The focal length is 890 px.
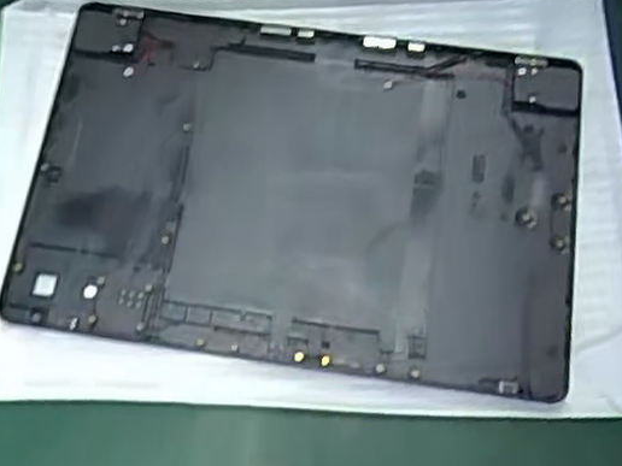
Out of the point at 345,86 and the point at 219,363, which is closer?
the point at 219,363

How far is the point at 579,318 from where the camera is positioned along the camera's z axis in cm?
37.0

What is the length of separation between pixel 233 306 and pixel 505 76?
160 mm

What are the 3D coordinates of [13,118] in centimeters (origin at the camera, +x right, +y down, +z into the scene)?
(-13.4, -5.2, 40.0)

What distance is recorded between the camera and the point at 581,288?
1.224ft

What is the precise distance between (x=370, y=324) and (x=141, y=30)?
0.566 feet

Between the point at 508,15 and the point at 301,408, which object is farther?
the point at 508,15

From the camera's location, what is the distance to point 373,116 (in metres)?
0.402

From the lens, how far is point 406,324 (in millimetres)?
372

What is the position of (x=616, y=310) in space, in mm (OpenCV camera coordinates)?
(126, 32, 371)

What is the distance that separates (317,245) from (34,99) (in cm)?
14.5

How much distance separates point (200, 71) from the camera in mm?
404

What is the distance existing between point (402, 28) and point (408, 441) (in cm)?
18.5

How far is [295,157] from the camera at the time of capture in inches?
15.46

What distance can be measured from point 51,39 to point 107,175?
77mm

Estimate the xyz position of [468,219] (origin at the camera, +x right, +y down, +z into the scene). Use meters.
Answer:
(0.068, -0.006, 0.388)

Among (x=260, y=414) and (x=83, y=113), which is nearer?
(x=260, y=414)

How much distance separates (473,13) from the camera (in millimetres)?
414

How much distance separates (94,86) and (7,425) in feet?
0.502

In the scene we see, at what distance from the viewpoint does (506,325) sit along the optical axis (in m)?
0.371

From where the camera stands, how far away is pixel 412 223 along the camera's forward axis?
0.387m
